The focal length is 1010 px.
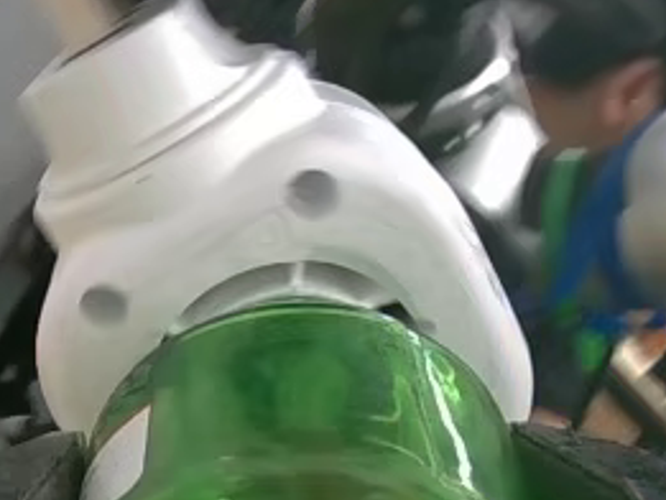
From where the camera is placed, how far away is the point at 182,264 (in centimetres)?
11.7

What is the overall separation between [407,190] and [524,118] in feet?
0.664

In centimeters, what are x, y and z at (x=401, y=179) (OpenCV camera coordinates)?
(0.7, -0.8, 12.0)

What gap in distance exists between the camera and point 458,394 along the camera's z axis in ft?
0.310

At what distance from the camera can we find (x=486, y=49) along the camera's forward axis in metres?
0.294

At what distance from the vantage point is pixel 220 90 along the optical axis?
0.398 ft

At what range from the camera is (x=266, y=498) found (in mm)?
76

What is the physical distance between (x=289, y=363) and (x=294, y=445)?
13mm

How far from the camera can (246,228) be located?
0.118 metres

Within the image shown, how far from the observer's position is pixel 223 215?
118 millimetres

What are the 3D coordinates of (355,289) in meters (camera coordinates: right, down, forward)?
(0.002, 0.005, 0.120)

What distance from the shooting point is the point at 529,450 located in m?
0.094

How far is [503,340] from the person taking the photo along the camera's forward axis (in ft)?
0.402

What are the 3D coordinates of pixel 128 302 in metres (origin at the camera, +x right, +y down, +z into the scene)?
(-0.024, 0.006, 0.117)
